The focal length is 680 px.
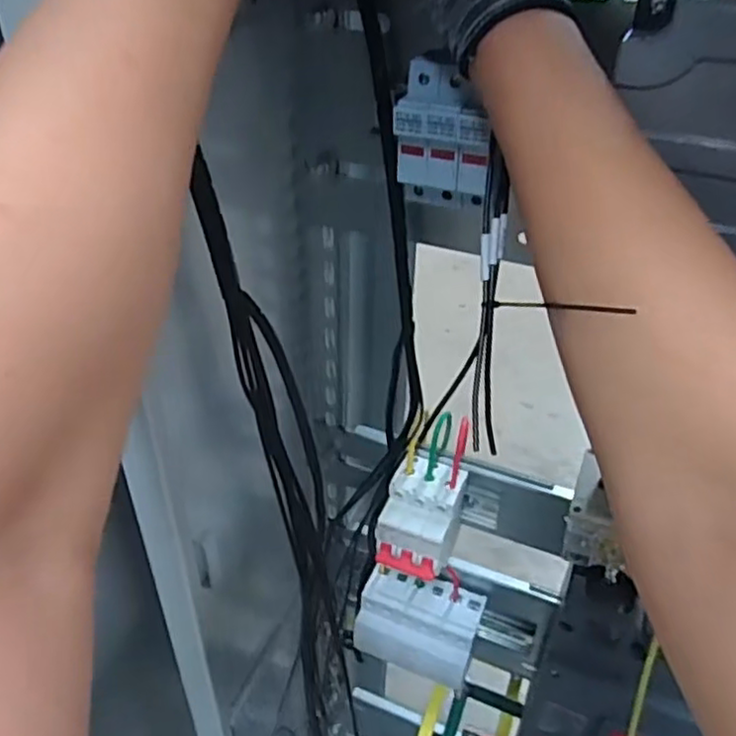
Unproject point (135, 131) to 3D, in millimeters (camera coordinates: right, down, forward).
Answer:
(-67, -68, 195)

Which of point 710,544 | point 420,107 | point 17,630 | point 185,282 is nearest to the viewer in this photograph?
point 17,630

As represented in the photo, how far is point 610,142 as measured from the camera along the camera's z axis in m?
0.27

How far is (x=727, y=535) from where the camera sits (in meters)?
0.22

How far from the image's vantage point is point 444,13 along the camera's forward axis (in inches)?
11.99

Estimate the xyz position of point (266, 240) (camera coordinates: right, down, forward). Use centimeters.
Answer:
(-7.6, -9.6, 50.7)

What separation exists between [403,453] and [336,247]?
17.7cm

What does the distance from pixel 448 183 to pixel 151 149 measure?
0.20 metres

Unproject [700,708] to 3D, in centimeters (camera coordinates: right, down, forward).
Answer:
(10.8, 11.1, 22.0)

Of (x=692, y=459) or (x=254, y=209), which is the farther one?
(x=254, y=209)

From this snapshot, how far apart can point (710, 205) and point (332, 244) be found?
260mm

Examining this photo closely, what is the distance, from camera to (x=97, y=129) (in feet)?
0.61

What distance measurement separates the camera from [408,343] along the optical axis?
0.49m

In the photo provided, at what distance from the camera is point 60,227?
173 mm

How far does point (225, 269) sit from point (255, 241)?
0.547 ft

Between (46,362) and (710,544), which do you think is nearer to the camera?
(46,362)

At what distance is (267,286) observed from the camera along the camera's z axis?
526mm

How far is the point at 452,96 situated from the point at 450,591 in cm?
45.4

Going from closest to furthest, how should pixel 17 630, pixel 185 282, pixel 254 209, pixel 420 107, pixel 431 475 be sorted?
pixel 17 630 → pixel 420 107 → pixel 185 282 → pixel 254 209 → pixel 431 475

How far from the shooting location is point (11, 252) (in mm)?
162

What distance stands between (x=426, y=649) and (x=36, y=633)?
509 millimetres

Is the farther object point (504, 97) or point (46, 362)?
point (504, 97)

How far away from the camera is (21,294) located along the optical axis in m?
0.16
